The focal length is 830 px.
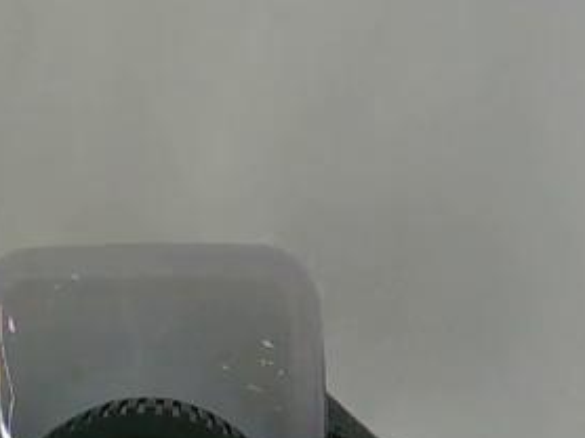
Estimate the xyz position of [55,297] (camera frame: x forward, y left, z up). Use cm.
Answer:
(10.8, 3.2, -1.1)

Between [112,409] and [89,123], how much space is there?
0.276 m

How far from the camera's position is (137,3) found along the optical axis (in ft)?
1.171

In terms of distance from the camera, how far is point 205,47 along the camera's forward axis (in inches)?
14.04

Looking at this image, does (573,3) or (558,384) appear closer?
(558,384)

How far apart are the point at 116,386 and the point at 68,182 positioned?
0.247 m

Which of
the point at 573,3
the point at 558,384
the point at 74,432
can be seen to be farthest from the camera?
the point at 573,3

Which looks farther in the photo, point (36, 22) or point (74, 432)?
point (36, 22)

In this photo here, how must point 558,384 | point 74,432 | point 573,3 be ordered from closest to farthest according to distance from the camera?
point 74,432 < point 558,384 < point 573,3

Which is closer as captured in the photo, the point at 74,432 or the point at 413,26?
the point at 74,432

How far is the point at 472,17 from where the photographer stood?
1.222 ft

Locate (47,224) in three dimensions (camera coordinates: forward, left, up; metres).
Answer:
(0.335, 0.102, -0.002)

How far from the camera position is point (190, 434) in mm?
82

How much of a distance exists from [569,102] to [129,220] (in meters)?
0.192

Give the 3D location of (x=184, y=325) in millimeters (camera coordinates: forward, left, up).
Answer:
(109, 15, -14)

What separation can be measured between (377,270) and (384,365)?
3.9cm

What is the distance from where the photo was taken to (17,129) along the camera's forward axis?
341 mm

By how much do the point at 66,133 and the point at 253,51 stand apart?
0.286 ft

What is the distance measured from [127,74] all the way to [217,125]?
45 mm

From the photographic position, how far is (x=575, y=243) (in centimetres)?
36.0

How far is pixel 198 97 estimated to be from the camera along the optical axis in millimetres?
352

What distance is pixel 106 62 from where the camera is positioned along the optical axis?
1.150 feet

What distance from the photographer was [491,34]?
37.2 centimetres
